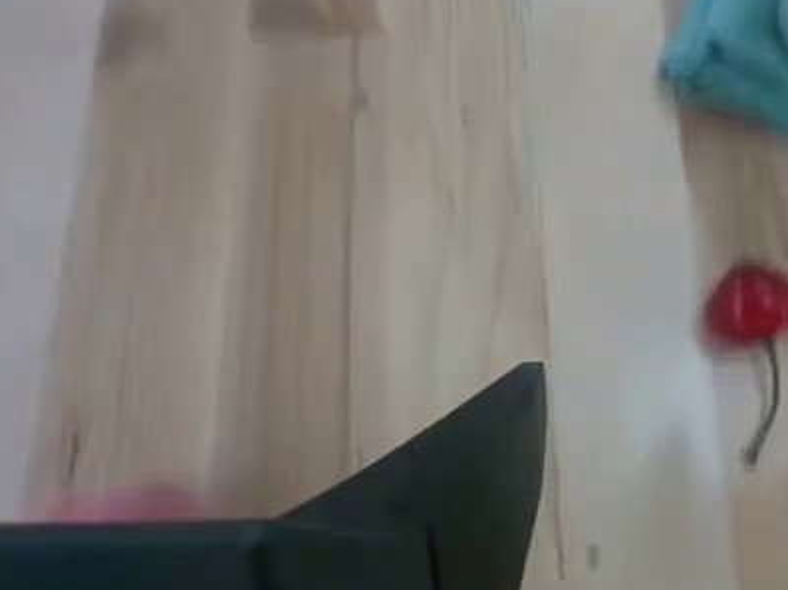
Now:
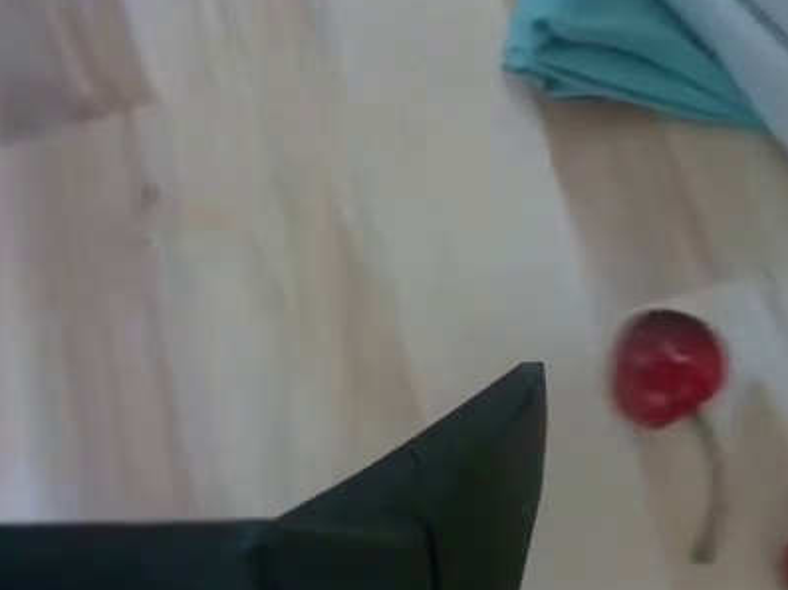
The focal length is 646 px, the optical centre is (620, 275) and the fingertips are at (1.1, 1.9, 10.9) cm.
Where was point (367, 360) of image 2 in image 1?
[513, 266]
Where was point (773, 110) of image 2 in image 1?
out of view
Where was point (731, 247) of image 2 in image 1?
out of view
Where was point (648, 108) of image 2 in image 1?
[763, 125]
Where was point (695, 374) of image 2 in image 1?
[773, 312]
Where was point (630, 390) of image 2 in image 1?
[719, 317]
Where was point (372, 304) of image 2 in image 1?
[524, 226]
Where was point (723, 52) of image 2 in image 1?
out of view
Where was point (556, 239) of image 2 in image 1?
[676, 206]
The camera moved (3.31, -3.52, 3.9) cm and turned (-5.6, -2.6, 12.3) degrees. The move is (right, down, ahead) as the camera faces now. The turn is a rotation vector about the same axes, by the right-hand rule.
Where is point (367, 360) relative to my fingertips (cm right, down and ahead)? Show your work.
In image 1: (513, 266)
Lens distortion: small
Corrected for the turn = (513, 266) rotated by (5.6, 2.6, -12.3) degrees = (536, 223)
Disparity in x = 536 - 367 = 169 px
Pixels from centre = 536 - 620 = -84 px
Depth = (focal length * move right - pixels from centre * move ahead) / disparity = (646 * 3.31 - (-84) * 3.9) / 169 = (2138.26 - (-327.6)) / 169 = 2465.86 / 169 = 14.6 cm
Right of the camera = (x - centre x) * depth / focal length = (367 - 620) * 14.6 / 646 = -5.7 cm
Down from the camera = (y - centre y) * depth / focal length = (360 - 275) * 14.6 / 646 = 1.9 cm
From the fingertips = (right, down, depth) - fingertips = (-5.7, 1.9, 14.6) - (1.1, 1.9, 10.9) = (-6.8, 0.0, 3.7) cm
If I closed now, would that point be between the fingertips? no
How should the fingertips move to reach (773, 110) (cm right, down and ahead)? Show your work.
In image 1: out of view, so can't triangulate
Depth by eye ~ 14.0 cm
Right of the camera = (x - centre x) * depth / focal length = (773 - 620) * 14.0 / 646 = 3.3 cm
Down from the camera = (y - centre y) * depth / focal length = (110 - 275) * 14.0 / 646 = -3.6 cm
From the fingertips = (right, down, depth) - fingertips = (3.3, -3.6, 14.0) - (1.1, 1.9, 10.9) = (2.2, -5.5, 3.1) cm
If I closed now, would that point be between the fingertips? no
